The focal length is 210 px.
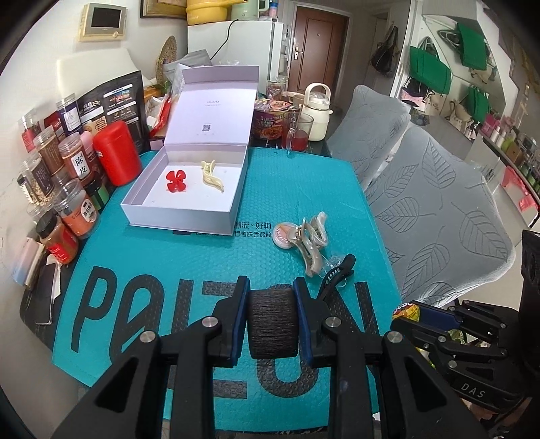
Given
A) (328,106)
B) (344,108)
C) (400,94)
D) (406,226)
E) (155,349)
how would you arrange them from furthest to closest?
(344,108) > (400,94) > (328,106) > (406,226) > (155,349)

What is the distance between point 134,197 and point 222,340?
405 mm

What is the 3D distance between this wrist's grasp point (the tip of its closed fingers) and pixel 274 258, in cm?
21.4

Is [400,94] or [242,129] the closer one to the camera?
[242,129]

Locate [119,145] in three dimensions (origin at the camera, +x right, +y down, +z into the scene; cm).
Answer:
(-35.6, -19.8, 36.8)

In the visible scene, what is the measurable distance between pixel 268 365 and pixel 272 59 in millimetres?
1226

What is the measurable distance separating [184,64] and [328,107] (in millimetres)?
530

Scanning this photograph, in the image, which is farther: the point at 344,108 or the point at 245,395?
the point at 344,108

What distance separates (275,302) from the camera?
102 mm

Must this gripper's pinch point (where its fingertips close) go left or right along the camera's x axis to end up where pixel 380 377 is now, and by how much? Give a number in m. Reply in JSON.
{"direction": "right", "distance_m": 0.044}

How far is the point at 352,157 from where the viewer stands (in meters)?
0.776

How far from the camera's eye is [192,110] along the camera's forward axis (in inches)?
18.24

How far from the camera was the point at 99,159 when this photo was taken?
0.376m

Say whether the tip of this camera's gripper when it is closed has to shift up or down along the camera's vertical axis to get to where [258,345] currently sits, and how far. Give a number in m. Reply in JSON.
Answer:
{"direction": "down", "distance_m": 0.024}

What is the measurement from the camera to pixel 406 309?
5.41 inches

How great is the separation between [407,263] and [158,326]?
519 millimetres

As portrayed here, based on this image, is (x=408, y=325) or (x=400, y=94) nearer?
(x=408, y=325)

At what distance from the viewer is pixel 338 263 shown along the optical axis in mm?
319

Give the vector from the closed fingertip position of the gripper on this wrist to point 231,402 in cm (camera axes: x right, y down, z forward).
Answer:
(-4.6, 18.2, 5.8)

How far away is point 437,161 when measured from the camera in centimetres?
37.6

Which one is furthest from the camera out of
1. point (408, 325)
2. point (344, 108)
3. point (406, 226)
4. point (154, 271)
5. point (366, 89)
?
point (344, 108)

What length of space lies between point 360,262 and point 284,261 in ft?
0.463

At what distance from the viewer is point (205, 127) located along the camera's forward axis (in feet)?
1.507

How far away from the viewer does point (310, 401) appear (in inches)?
7.60

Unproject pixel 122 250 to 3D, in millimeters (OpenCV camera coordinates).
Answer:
(-278, 41, 321)

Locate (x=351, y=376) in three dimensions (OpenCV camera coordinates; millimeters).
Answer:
(26, 47, 50)

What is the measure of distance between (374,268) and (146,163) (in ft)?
2.005
